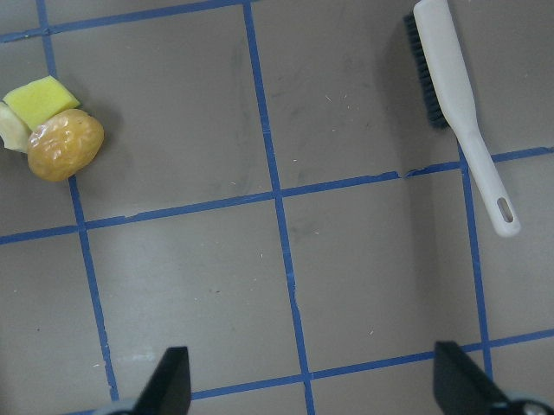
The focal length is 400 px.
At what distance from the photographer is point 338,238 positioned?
505 mm

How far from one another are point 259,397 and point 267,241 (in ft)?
0.671

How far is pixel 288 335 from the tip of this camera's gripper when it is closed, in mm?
368

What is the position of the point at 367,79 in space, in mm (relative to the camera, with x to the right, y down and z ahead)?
(109, -158, 489)

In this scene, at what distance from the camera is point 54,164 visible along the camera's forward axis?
44.1 centimetres

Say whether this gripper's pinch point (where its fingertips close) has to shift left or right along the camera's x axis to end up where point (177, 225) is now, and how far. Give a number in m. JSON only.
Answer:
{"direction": "left", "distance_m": 0.136}

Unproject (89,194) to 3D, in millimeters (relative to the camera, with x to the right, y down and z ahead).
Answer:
(-230, -18, 490)

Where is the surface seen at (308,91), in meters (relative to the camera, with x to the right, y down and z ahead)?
(0.037, -0.143, 0.488)

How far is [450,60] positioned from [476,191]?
0.547 feet

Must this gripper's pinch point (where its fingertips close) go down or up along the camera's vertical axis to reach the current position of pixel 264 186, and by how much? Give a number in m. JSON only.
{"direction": "up", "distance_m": 0.086}

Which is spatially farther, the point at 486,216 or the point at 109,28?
the point at 486,216

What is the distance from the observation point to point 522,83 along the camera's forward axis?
49.5 cm

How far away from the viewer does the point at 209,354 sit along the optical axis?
512 millimetres

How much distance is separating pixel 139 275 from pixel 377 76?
382 mm

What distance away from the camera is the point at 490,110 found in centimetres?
49.7

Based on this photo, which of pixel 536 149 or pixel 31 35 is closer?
pixel 31 35

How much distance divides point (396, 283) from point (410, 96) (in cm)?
23.4

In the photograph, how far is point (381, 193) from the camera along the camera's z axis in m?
0.501

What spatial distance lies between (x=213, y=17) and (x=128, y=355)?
430 millimetres

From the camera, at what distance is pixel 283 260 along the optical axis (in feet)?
1.657

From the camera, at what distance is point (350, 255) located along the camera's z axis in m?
0.507

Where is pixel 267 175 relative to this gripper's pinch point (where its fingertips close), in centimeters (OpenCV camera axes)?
(-2.6, -9.9, 33.5)

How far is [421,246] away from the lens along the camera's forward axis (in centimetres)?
50.9

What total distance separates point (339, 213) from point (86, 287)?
329mm
